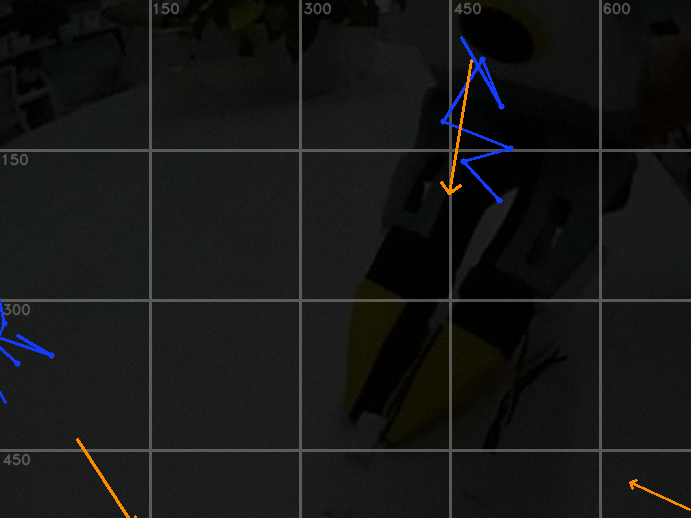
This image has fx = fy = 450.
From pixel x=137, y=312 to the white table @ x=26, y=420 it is 8.5 cm.
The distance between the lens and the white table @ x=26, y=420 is 15.6 cm.
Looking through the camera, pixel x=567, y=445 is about 14.8 cm away.
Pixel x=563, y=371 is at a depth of 18.2 cm.
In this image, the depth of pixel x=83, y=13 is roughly 359.9 cm.
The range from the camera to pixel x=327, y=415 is 16.3 cm.
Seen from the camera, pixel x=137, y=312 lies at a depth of 22.1 cm.
